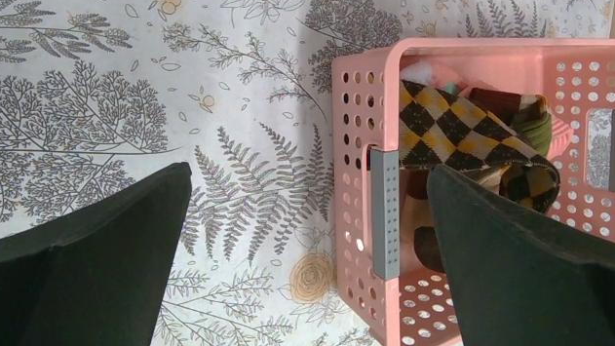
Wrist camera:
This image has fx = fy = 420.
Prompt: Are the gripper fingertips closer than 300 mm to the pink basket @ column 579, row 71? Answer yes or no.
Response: no

